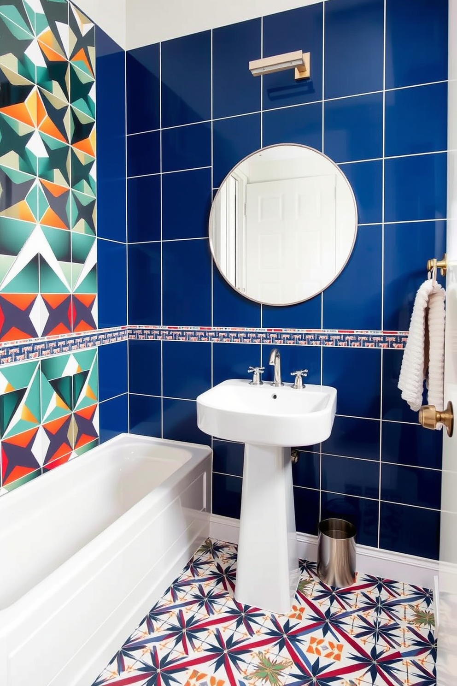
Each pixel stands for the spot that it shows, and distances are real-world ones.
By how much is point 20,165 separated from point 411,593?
2390 millimetres

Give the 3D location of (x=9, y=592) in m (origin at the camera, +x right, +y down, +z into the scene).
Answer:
(-0.77, 0.88, 1.60)

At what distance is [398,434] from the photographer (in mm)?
2002

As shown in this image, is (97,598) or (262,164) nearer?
(97,598)

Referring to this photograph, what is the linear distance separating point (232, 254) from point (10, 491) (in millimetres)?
1418

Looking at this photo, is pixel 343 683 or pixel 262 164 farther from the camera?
pixel 262 164

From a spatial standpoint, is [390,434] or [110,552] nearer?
[110,552]

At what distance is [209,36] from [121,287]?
1.32 m

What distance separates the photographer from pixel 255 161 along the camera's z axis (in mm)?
2154

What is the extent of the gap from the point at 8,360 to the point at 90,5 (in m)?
1.75

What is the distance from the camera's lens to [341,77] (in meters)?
1.99

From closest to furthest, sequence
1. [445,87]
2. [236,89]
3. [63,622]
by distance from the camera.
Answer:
[63,622]
[445,87]
[236,89]

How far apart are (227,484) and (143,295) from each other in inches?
43.2

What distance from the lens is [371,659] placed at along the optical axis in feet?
5.15

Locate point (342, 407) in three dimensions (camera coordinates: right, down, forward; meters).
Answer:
(0.53, 0.30, 2.08)

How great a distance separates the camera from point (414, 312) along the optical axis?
178cm

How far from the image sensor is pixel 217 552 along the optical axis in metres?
2.23

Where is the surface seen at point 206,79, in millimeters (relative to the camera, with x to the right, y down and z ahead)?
(-108, -1297, 2230)

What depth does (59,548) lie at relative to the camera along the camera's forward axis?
6.11ft

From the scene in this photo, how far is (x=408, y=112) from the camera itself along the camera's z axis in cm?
189

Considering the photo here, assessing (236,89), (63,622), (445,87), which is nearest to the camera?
(63,622)

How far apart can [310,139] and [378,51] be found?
433 millimetres

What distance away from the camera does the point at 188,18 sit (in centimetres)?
225
